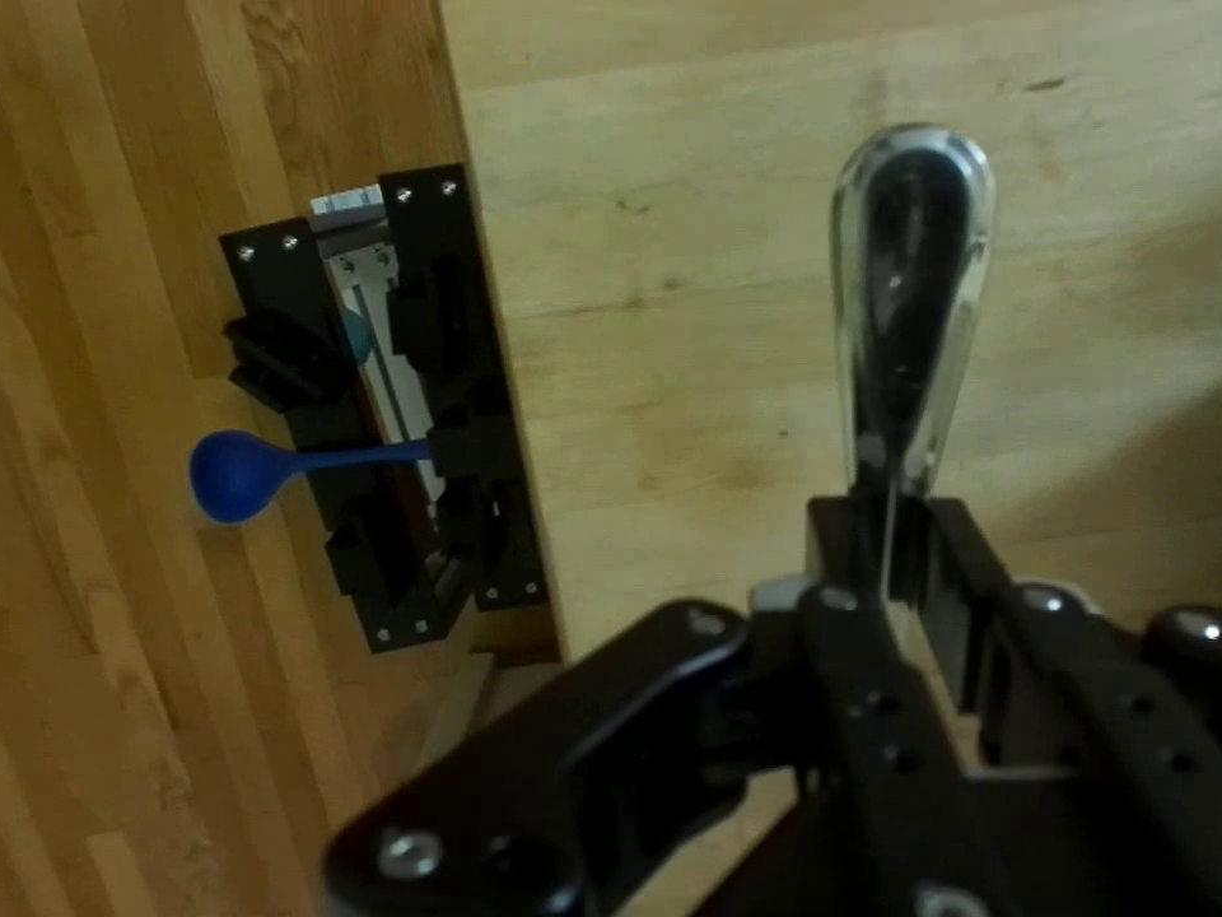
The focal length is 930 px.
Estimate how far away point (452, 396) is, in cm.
85.8
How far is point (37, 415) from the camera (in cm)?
111.9
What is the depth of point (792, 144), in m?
0.197
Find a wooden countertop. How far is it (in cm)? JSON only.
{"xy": [679, 282], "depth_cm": 20.6}
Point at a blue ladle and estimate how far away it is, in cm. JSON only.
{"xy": [237, 476], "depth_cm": 82.9}
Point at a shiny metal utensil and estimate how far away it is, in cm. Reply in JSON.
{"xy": [913, 282], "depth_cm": 14.6}
